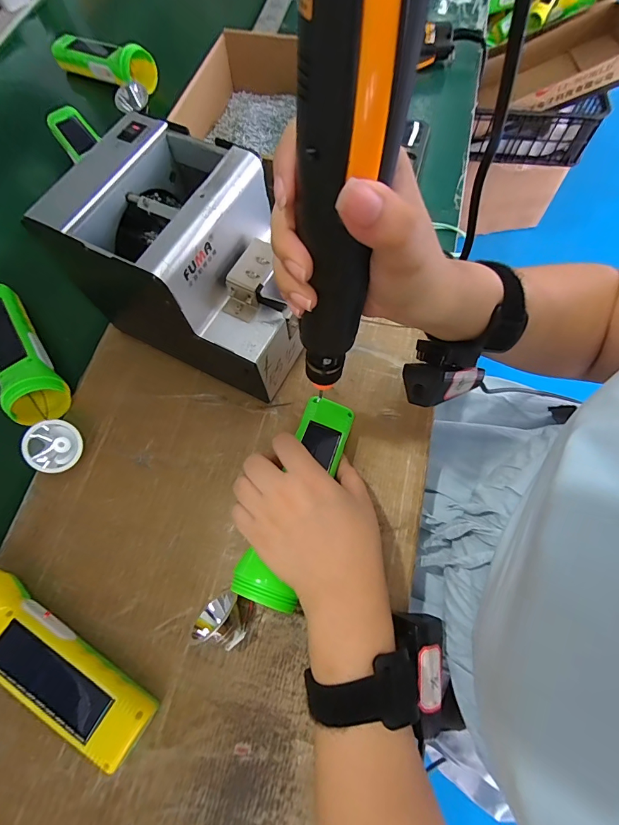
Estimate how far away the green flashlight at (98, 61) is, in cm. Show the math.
Opposite edges: (51, 45), (158, 73)
True span ≈ 15.6 cm
Span in pixels = sqrt((158 - 51)^2 + (73 - 45)^2) = 111 px
Focal length ≈ 390 px
Distance = focal length * true span / span in pixels = 390 * 15.6 / 111 = 54.8 cm
